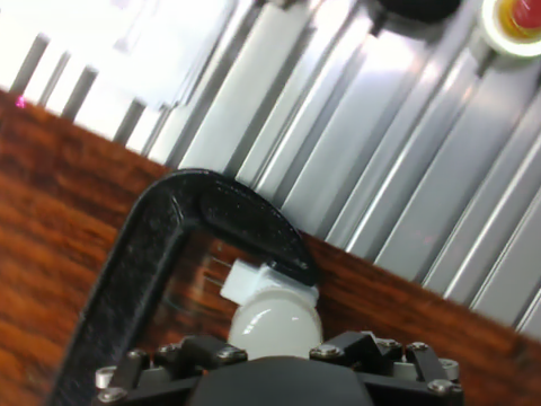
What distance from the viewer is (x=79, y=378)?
1.235 ft

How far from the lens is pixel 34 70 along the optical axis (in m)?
0.365

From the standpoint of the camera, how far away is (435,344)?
374 mm

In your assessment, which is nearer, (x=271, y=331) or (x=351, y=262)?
(x=271, y=331)

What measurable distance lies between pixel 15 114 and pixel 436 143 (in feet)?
0.985

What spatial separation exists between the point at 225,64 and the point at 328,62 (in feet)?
0.238

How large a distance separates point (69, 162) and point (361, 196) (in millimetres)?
211

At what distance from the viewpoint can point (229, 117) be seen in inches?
14.36

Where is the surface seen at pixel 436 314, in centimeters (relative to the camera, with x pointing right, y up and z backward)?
(12.2, -8.2, -37.2)

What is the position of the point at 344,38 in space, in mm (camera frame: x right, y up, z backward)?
(52, 115, -356)

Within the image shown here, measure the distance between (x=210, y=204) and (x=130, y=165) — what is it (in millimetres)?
66

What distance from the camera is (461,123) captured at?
0.359 metres

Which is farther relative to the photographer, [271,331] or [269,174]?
[269,174]

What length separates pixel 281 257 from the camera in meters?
0.354

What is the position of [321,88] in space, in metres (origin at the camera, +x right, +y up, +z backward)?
(0.036, 0.081, -0.360)

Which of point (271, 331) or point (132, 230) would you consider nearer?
point (271, 331)

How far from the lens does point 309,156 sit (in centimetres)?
36.6

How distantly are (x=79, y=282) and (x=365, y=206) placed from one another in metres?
0.216

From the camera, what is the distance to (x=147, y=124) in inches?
14.46

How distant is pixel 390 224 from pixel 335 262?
49mm

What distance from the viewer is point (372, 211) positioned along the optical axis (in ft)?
1.207
